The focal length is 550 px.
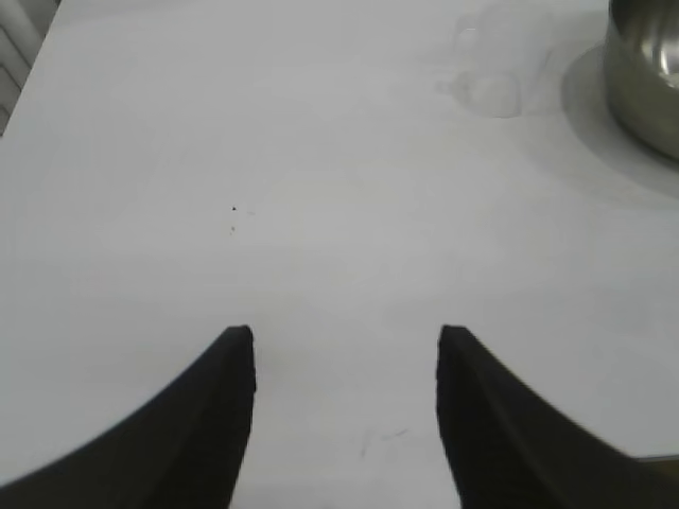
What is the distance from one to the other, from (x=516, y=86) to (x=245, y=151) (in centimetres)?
26.2

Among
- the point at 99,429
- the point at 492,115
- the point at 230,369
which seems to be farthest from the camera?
the point at 492,115

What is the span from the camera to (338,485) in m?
0.340

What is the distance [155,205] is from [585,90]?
403mm

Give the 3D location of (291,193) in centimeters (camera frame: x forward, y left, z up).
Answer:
(45.7, 4.9, 3.6)

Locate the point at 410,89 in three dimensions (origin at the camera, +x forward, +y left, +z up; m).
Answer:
(0.522, -0.057, 0.140)

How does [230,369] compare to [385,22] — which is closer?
[230,369]

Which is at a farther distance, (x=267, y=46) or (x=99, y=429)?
(x=267, y=46)

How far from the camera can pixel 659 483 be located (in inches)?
2.64

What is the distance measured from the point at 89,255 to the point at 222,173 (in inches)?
4.86

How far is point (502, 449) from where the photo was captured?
3.18 inches

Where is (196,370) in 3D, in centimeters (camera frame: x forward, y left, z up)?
(9.7, 2.7, -2.4)

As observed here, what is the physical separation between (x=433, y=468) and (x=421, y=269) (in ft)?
0.459

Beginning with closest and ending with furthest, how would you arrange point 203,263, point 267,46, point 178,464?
point 178,464
point 203,263
point 267,46

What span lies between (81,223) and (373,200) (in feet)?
0.784

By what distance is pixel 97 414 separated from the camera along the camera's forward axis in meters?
0.367

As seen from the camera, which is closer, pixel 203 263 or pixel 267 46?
pixel 203 263

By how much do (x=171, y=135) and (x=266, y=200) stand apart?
4.69 inches

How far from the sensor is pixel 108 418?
1.198 feet

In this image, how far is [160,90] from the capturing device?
52.8 cm

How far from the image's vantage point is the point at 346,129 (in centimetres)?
49.5

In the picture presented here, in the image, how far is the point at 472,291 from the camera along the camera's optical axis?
406 millimetres

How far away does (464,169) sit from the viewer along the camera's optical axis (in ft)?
1.539
